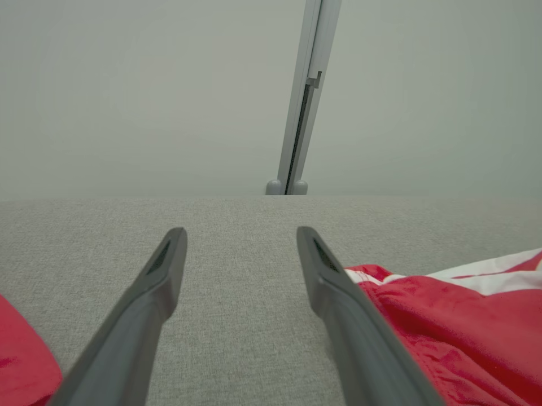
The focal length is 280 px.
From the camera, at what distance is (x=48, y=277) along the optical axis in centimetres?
21.4

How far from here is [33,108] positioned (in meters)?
0.527

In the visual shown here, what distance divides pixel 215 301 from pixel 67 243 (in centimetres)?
16.7

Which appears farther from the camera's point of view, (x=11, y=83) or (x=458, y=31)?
(x=458, y=31)

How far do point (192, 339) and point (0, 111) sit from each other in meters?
0.660

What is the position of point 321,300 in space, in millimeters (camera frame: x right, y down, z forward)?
(15, 29, 81)

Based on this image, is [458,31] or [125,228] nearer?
[125,228]

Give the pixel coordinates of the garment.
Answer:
(480,315)

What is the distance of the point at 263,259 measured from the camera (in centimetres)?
26.9

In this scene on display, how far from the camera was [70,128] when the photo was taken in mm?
564

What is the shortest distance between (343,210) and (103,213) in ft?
1.009

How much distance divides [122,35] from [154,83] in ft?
0.322

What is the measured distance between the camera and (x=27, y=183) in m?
0.599

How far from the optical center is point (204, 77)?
1.905 ft

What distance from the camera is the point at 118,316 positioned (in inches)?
2.52

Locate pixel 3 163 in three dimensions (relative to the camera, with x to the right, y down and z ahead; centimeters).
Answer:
(-59.7, -9.0, 56.3)

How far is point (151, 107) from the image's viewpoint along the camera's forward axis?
1.919 ft

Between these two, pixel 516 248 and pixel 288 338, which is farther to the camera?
pixel 516 248
